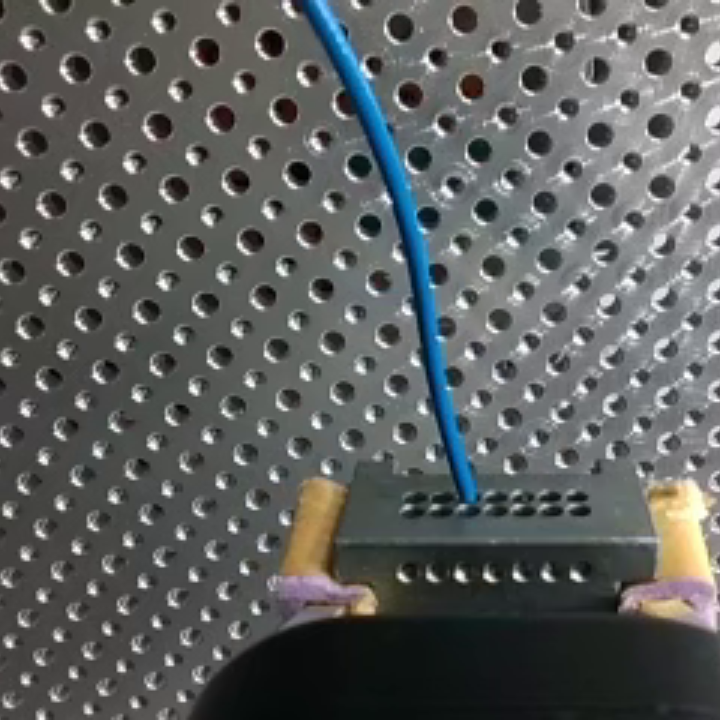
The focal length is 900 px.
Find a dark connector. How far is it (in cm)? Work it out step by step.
Pixel: (493, 526)
Endpoints: (334, 538), (655, 538)
Apparent span = 655 - 334 = 321 px
Physical span ≈ 3.5 cm
Depth = focal length × physical span / apparent span = 900 × 3.5 / 321 = 9.8 cm
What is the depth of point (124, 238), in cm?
29.7
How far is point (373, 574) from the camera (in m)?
0.099
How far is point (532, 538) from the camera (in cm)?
9.8
